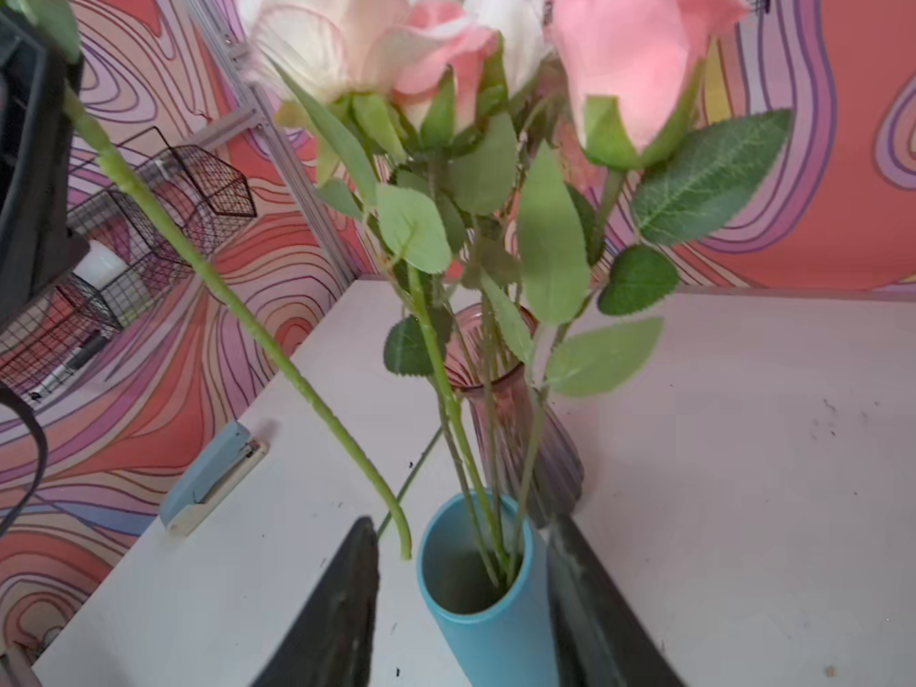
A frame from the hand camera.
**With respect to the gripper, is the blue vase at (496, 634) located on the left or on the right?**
right

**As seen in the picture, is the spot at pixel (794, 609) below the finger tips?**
yes

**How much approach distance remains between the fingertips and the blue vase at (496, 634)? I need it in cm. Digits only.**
7.5

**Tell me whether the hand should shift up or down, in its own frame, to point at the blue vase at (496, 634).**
down

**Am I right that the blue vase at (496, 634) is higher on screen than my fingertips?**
no

